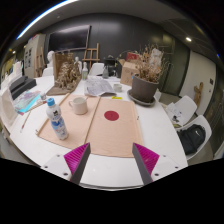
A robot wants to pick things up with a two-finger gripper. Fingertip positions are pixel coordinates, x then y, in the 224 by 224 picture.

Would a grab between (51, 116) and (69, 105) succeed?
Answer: No

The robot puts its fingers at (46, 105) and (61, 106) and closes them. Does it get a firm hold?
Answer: Yes

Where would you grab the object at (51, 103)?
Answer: [[44, 111], [59, 104]]

